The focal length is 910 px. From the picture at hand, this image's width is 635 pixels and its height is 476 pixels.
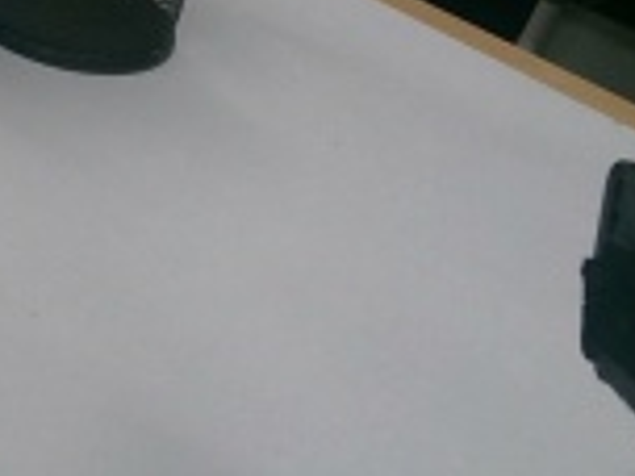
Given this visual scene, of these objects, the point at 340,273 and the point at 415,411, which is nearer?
the point at 415,411

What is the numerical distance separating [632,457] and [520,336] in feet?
0.14

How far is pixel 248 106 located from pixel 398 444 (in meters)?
0.15

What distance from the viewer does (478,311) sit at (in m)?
0.28

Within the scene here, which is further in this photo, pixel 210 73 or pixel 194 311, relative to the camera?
pixel 210 73

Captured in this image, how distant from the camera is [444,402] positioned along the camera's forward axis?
0.24 m

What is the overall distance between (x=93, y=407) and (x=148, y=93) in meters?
0.15

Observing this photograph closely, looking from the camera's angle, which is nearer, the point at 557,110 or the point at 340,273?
the point at 340,273

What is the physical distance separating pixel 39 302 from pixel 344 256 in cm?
9.7

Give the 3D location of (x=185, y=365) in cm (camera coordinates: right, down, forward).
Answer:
(-3.1, 3.0, 21.3)

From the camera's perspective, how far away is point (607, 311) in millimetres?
97

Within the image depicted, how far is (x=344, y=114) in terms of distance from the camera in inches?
13.89

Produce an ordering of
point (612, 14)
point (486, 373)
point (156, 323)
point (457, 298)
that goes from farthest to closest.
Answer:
1. point (612, 14)
2. point (457, 298)
3. point (486, 373)
4. point (156, 323)

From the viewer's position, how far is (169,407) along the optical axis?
0.661 feet

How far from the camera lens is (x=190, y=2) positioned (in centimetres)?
38.9

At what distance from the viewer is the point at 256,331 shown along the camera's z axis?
0.23 m

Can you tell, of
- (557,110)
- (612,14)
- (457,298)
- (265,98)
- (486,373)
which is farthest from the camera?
(612,14)

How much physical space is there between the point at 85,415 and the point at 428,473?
79 millimetres

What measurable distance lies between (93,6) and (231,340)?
13.3cm

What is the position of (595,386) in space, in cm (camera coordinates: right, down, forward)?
(7.3, 3.9, 26.7)

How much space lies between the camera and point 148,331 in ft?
0.71

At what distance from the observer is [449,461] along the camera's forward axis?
222 millimetres

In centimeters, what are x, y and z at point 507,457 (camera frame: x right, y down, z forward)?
(4.3, 5.1, 23.1)
